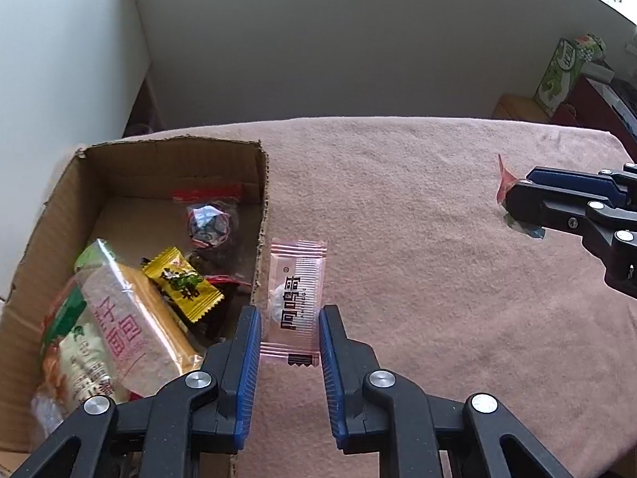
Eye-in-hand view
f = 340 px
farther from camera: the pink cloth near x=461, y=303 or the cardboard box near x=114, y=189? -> cardboard box
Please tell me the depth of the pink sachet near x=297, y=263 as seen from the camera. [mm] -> 124
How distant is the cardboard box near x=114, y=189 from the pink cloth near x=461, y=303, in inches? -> 11.9
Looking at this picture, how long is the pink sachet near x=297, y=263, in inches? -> 1.8
